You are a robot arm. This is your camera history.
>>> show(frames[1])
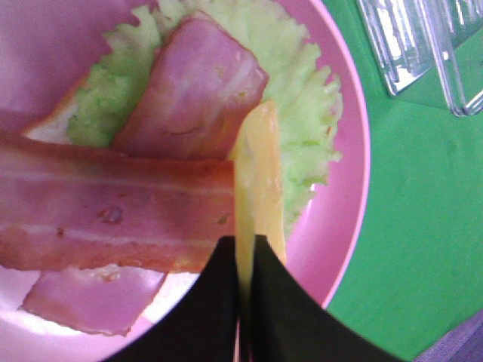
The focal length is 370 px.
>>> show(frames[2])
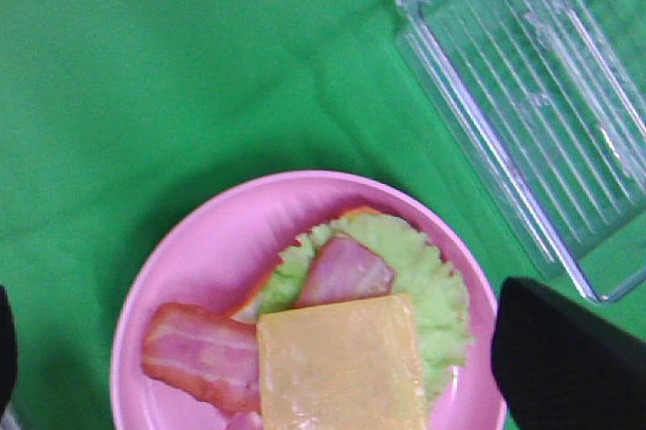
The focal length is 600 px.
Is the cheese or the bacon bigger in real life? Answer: cheese
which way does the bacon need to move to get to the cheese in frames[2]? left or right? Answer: right
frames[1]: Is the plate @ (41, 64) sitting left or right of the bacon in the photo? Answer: left
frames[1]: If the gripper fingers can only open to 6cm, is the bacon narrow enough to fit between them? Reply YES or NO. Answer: YES
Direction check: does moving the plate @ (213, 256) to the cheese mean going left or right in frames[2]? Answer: right
